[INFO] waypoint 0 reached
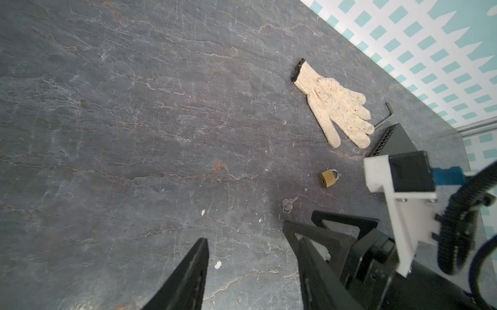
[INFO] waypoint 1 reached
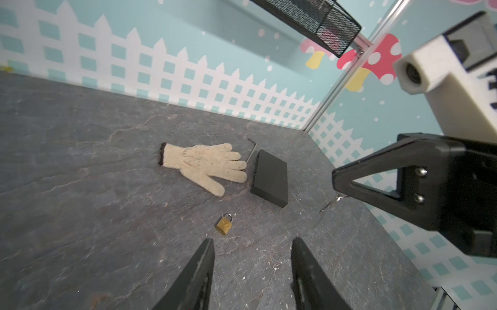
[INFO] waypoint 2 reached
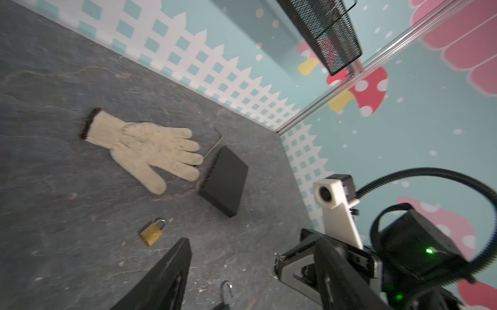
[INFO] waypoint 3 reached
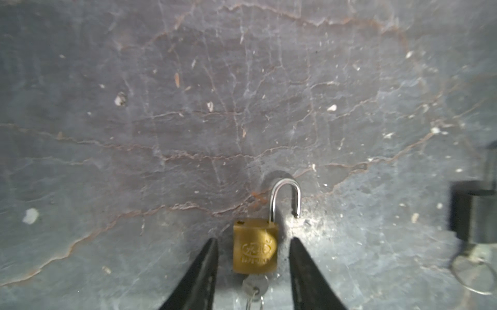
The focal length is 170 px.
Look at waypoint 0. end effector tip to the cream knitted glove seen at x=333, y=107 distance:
34.8 centimetres
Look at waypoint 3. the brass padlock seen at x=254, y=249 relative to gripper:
Right by 0.2 centimetres, up by 0.1 centimetres, back by 0.1 centimetres
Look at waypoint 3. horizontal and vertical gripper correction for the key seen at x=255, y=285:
Right by 0.3 centimetres, down by 2.9 centimetres
